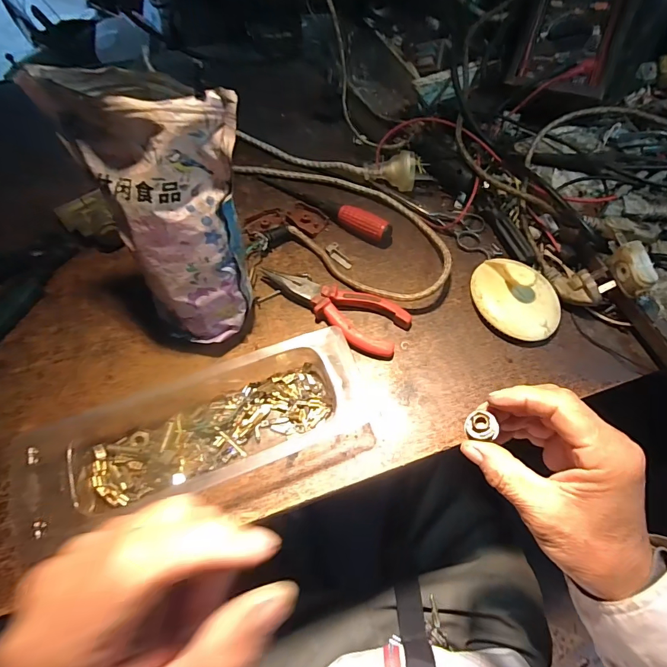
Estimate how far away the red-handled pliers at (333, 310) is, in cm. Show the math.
Edge pixels: (276, 273), (405, 330)
True size across the view: about 12.9 cm
Size in the image = sqrt((405 - 276)^2 + (330 - 273)^2) = 141 px
Focal length: about 400 px
Depth = focal length * true size / size in the image = 400 * 12.9 / 141 = 36.6 cm
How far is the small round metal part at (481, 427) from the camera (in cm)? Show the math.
Edge pixels: (464, 426), (499, 426)
True size across the view: about 2.3 cm
Size in the image = 499 - 464 = 35 px
Depth = focal length * true size / size in the image = 400 * 2.3 / 35 = 26.3 cm
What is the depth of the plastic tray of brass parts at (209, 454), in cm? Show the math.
Edge pixels: (10, 509), (360, 385)
True size across the view: about 28.3 cm
Size in the image = sqrt((360 - 10)^2 + (509 - 385)^2) = 371 px
Depth = focal length * true size / size in the image = 400 * 28.3 / 371 = 30.5 cm
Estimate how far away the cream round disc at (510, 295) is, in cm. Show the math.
Edge pixels: (472, 300), (559, 300)
True size across the view: about 8.0 cm
Size in the image = 559 - 472 = 87 px
Depth = focal length * true size / size in the image = 400 * 8.0 / 87 = 36.8 cm
